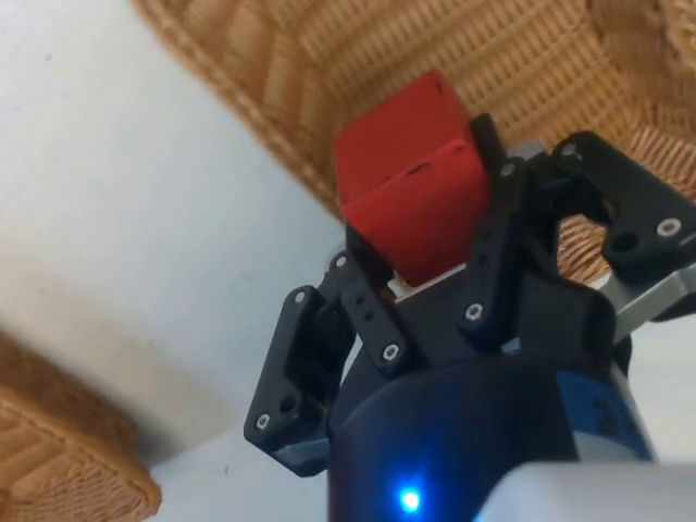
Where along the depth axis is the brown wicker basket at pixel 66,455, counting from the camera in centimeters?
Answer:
55.4 cm
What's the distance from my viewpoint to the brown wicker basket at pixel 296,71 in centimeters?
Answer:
33.3 cm
